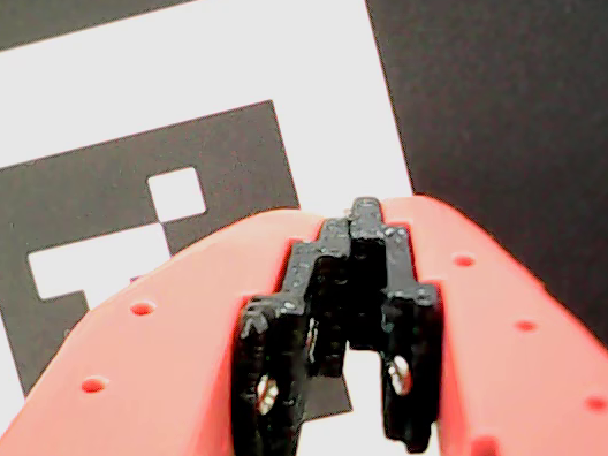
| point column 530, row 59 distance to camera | 83 mm. |
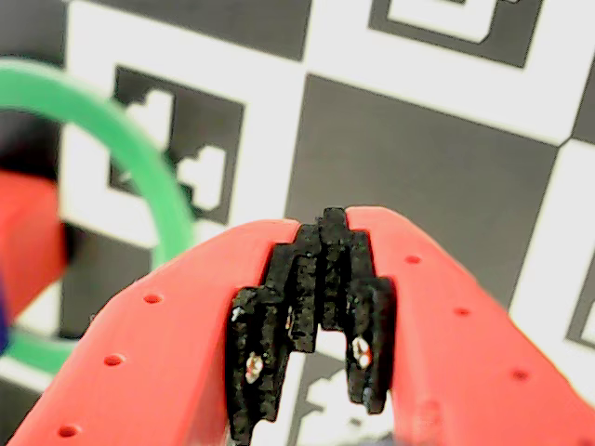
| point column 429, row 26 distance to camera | 152 mm. |
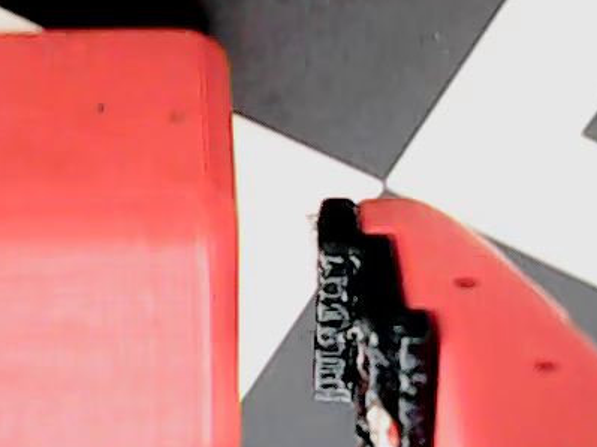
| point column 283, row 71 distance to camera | 66 mm. |
